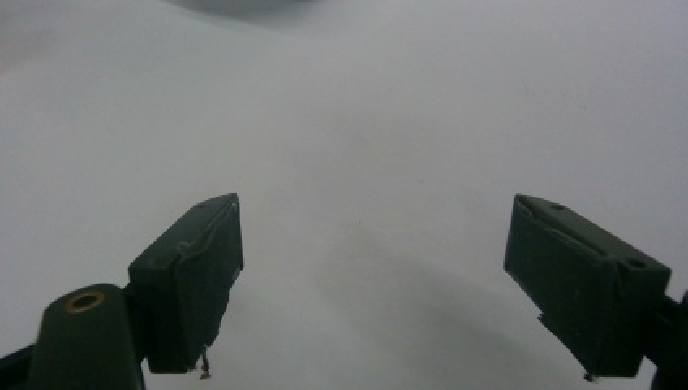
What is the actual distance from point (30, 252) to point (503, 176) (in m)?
0.202

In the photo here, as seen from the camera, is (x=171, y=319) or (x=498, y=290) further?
(x=498, y=290)

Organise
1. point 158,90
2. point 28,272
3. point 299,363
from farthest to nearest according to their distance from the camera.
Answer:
1. point 158,90
2. point 28,272
3. point 299,363

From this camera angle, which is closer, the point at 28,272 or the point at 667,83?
the point at 28,272

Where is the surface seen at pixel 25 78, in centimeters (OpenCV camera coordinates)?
(-18.6, -6.8, 20.5)

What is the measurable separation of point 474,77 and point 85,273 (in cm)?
20.0

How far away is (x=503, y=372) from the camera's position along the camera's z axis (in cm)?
11.3

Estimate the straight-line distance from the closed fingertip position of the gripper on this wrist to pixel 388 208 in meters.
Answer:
0.035

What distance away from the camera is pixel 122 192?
0.158 metres

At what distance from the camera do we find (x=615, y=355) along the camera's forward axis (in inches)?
2.62

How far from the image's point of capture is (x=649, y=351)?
0.213 feet

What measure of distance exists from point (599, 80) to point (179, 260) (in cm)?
20.9

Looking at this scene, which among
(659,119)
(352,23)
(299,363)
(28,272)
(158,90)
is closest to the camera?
(299,363)

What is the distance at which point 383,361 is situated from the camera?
11.7cm

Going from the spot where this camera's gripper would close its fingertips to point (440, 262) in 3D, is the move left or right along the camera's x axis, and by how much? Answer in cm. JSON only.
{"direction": "right", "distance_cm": 2.8}

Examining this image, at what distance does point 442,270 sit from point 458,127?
0.072 metres

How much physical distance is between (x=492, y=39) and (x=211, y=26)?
170 mm

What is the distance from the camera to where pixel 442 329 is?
0.397 feet

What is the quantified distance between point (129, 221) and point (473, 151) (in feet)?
0.504

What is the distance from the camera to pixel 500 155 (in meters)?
0.157

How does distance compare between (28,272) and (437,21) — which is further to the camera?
(437,21)

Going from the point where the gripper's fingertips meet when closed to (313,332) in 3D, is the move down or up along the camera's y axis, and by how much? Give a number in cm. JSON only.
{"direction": "down", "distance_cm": 4.1}

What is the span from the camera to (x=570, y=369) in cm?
11.3

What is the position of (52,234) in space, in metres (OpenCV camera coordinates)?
(-0.124, 0.017, 0.149)

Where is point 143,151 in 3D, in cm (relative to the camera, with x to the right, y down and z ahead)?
(-9.7, -2.1, 17.0)

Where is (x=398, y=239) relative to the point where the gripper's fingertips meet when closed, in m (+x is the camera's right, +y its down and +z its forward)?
(0.013, 0.011, 0.027)

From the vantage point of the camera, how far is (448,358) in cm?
11.6
